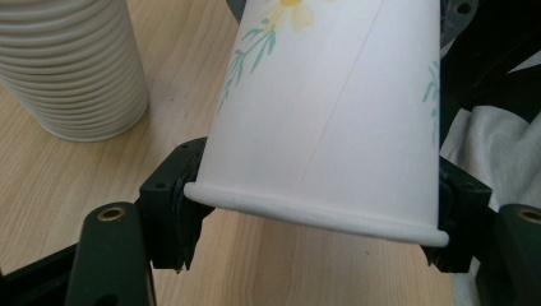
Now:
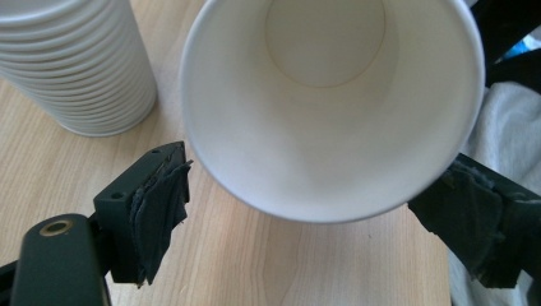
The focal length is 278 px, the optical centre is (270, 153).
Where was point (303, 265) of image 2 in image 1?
[296, 283]
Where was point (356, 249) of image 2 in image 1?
[353, 266]
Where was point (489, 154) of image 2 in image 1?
[482, 175]
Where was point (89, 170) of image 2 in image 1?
[71, 175]
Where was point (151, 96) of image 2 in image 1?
[143, 103]
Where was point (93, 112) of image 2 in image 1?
[81, 112]
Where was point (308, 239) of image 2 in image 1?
[302, 254]
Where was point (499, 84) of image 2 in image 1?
[480, 107]
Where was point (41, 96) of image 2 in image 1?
[27, 89]
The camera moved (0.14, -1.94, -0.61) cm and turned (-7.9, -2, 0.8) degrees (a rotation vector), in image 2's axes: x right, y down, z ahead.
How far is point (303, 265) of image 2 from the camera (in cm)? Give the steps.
Match in image 1: (296, 283)
Lens distortion: small
With the camera's turn undone = (296, 283) rotated by (7.9, 2, -0.8) degrees = (306, 239)
Shift in y = 239 - 265 = -26 px
Pixels from centre = 239 - 153 = 86 px
Depth = (focal length · move down - pixels from centre · move ahead) / shift = (278 · (-1.94) - 86 · (-0.61)) / (-26) = (-539.32 - (-52.46)) / (-26) = -486.86 / (-26) = 18.7 cm
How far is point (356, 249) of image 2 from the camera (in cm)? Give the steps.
Match in image 1: (353, 266)
Lens distortion: small
With the camera's turn undone = (353, 266) rotated by (7.9, 2, -0.8) degrees = (361, 223)
Shift in y = 223 - 249 = -26 px
Pixels from centre = 223 - 153 = 70 px
Depth = (focal length · move down - pixels from centre · move ahead) / shift = (278 · (-1.94) - 70 · (-0.61)) / (-26) = (-539.32 - (-42.7)) / (-26) = -496.62 / (-26) = 19.1 cm
